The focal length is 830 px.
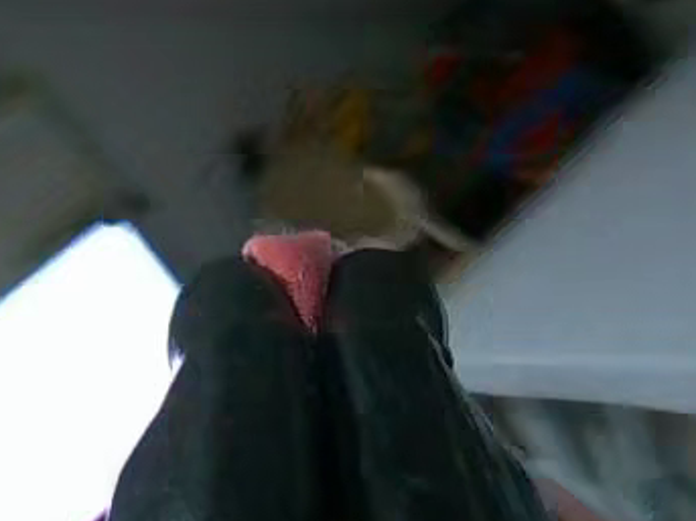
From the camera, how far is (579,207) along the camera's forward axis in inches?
37.53

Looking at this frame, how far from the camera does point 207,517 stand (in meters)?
0.059

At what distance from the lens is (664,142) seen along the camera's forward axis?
971mm

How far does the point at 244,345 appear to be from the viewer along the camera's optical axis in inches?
2.87

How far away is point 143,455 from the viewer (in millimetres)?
65

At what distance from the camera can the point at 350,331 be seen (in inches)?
3.05

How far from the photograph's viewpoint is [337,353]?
0.076 metres

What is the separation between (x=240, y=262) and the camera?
8.9cm

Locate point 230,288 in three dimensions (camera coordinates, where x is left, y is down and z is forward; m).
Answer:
(0.012, 0.003, 0.082)

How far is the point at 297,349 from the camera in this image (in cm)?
7.6
